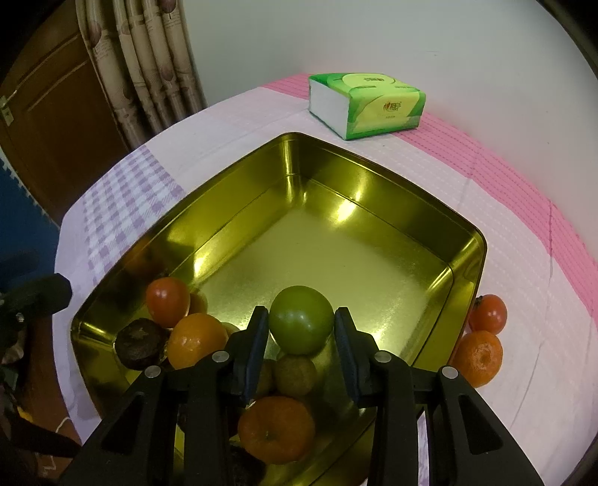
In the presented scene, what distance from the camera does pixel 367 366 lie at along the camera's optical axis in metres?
0.07

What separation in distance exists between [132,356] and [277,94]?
0.42m

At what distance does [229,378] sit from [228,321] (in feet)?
0.24

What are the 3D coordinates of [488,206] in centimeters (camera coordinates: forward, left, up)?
(19.0, -21.1, 5.3)

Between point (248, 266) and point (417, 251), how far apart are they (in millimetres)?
128

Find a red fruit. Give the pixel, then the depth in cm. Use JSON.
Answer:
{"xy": [488, 314], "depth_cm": 11.2}

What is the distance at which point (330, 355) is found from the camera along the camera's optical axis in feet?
0.42

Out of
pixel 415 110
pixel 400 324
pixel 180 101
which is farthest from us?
pixel 180 101

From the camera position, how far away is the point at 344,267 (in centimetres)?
15.9

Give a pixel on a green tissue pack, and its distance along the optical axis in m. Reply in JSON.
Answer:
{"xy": [368, 105], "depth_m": 0.209}

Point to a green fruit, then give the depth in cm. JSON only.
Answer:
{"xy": [301, 320], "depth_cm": 10.7}

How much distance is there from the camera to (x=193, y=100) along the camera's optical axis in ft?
2.59

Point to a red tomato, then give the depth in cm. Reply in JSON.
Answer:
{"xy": [167, 301], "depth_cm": 12.4}

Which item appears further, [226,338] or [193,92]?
[193,92]

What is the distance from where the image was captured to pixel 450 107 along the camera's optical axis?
26.8 centimetres

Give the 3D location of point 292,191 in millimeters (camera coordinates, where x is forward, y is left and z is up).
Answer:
(197, 7, 55)

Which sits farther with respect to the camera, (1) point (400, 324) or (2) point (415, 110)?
(2) point (415, 110)

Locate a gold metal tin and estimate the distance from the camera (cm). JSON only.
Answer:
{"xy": [374, 180], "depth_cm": 15.4}

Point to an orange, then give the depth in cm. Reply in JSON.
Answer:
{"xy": [478, 357], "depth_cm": 9.6}

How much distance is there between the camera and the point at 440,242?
0.14 meters

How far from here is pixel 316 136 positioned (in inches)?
9.89

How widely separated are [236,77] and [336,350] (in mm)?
846

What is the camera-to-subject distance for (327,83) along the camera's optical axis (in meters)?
0.22
